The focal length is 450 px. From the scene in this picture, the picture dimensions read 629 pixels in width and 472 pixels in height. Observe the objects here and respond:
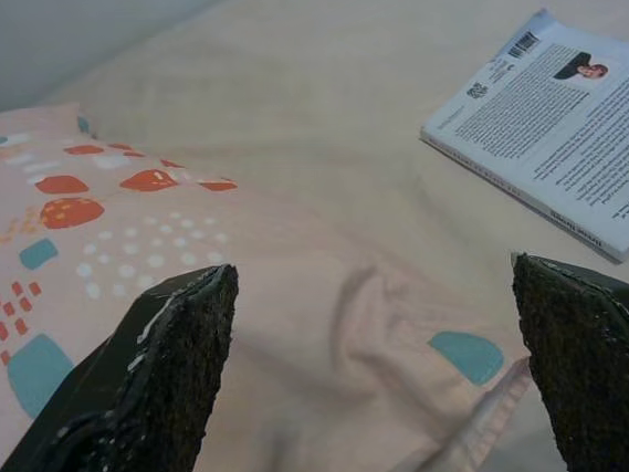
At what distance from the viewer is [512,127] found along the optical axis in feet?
1.130

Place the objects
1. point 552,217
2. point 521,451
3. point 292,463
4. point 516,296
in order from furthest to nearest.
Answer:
point 552,217 → point 521,451 → point 292,463 → point 516,296

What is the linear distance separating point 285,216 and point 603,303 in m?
0.194

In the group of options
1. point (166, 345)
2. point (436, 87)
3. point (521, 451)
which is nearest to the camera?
point (166, 345)

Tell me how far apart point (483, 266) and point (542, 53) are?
204mm

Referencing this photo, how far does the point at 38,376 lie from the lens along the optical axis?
0.613ft

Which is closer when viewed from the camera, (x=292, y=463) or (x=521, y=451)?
(x=292, y=463)

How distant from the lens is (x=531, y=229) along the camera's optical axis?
0.297 meters

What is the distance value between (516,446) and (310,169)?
29.0 centimetres

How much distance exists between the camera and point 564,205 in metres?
0.290

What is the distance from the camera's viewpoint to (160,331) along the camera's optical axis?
70mm

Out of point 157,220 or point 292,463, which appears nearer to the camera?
point 292,463

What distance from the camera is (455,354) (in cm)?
20.3

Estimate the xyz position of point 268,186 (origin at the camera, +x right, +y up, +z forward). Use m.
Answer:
(-0.046, 0.049, 0.450)

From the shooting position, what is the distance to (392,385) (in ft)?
0.672

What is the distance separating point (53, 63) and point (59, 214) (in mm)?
814

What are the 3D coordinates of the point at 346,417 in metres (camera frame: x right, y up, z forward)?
(0.015, -0.084, 0.208)

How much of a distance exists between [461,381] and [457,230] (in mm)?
151

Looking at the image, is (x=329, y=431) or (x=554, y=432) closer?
(x=554, y=432)

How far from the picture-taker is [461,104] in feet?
1.268

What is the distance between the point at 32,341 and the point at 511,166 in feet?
1.024

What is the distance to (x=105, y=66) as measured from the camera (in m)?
0.886

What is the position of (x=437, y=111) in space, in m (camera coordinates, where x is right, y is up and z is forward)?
(0.110, 0.112, 0.399)
